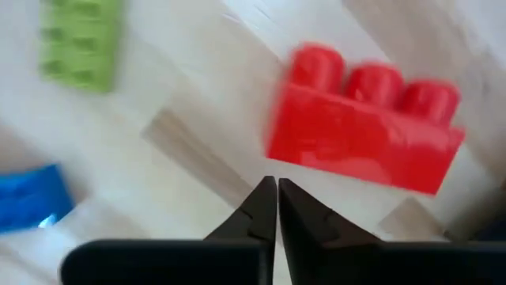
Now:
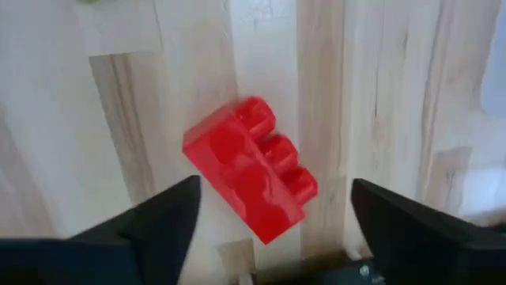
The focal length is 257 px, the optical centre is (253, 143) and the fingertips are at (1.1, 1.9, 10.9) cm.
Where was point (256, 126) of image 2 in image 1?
[321, 76]
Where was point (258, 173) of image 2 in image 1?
[367, 122]
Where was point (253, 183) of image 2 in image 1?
[370, 136]
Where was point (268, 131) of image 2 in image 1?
[340, 72]
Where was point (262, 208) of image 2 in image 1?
[401, 158]
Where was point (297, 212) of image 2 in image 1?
[449, 134]
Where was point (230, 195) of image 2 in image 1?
[353, 169]
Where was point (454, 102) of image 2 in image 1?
out of view
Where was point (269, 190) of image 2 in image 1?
[394, 131]
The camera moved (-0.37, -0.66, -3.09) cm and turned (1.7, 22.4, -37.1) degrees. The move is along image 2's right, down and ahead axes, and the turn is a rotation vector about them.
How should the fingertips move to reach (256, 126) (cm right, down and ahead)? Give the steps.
Match in image 1: (321, 76)
Lens distortion: small
With the camera's turn undone = (321, 76) rotated by (-1.7, -22.4, 37.1) degrees = (248, 108)
Shift in y = 108 - 126 = -18 px
Pixels from centre = 108 - 143 = -35 px
Depth = (focal length * move down - pixels from centre * move ahead) / shift = (257 * (-0.66) - (-35) * (-3.09)) / (-18) = (-169.62 - 108.15) / (-18) = -277.77 / (-18) = 15.4 cm
Right of the camera = (x - centre x) * depth / focal length = (256 - 253) * 15.4 / 257 = 0.2 cm
Down from the camera = (y - centre y) * depth / focal length = (126 - 143) * 15.4 / 257 = -1.0 cm
Offset = (right, down, depth) - fingertips = (0.2, -1.0, 15.4) - (1.1, 1.9, 10.9) = (-0.9, -2.9, 4.5) cm
Would the fingertips close on that exact spot? no
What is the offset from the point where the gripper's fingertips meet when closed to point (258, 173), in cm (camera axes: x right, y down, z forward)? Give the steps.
Match in image 1: (367, 122)
Lens distortion: small
With the camera's turn undone = (367, 122) rotated by (-1.7, -22.4, 37.1) degrees = (254, 167)
Shift in y = 167 - 173 = -6 px, too small to triangulate
Estimated depth: about 16.0 cm
Right of the camera = (x - centre x) * depth / focal length = (258 - 253) * 16.0 / 257 = 0.3 cm
Down from the camera = (y - centre y) * depth / focal length = (173 - 143) * 16.0 / 257 = 1.9 cm
Offset = (right, down, depth) - fingertips = (0.3, 1.9, 16.0) - (1.1, 1.9, 10.9) = (-0.8, 0.0, 5.1) cm
Would the fingertips close on that exact spot? no
